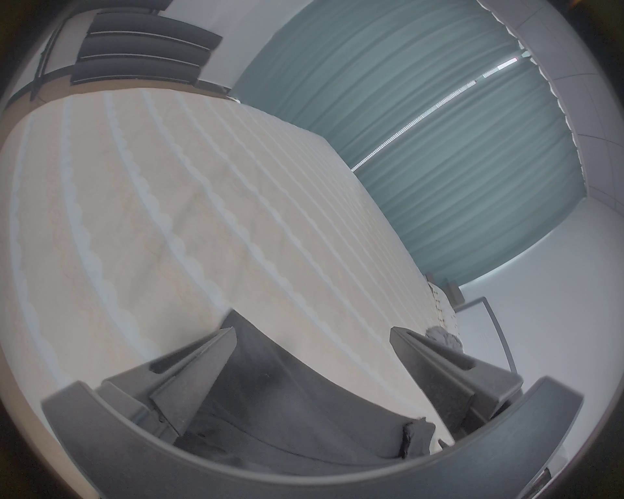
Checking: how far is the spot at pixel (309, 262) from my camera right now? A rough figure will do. about 28 cm
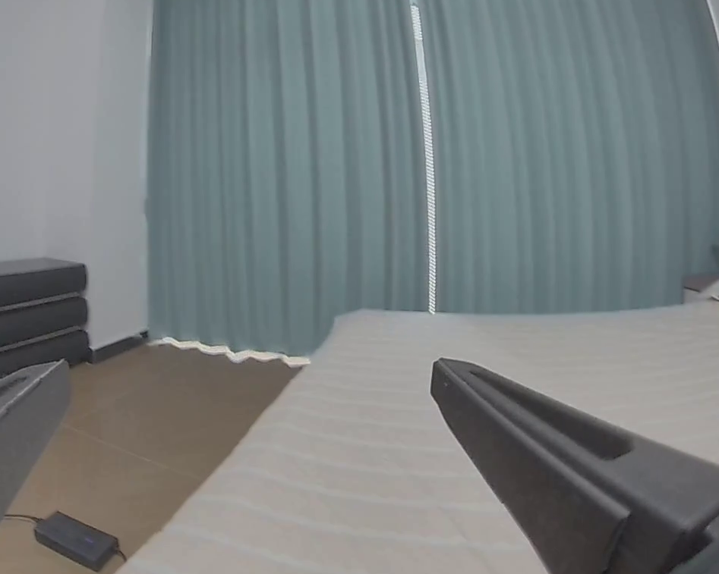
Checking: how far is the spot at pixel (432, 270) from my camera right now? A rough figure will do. about 195 cm
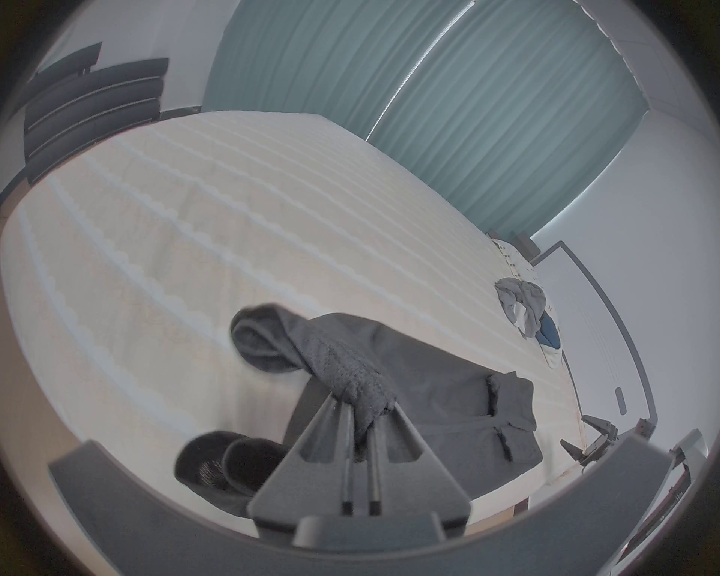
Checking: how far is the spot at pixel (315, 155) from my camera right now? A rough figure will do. about 47 cm
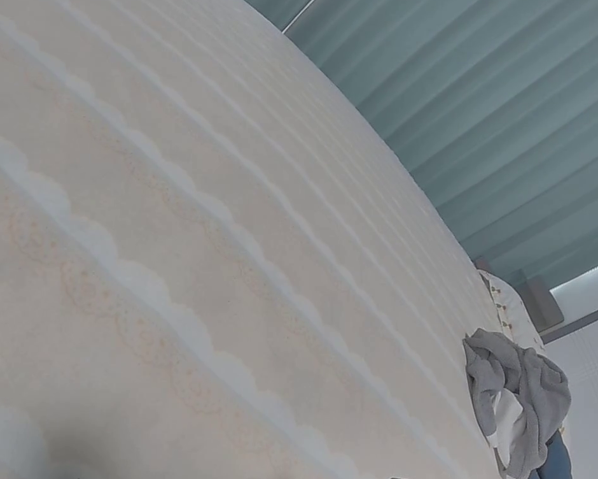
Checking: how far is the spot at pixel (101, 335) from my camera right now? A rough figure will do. about 10 cm
